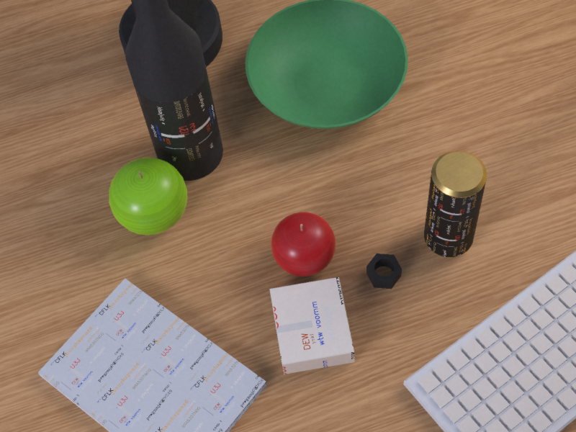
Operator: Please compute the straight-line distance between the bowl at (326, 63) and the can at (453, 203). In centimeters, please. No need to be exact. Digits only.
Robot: 31
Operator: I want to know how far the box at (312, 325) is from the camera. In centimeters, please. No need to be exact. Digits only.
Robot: 101
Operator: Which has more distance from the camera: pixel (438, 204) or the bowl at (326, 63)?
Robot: bowl at (326, 63)
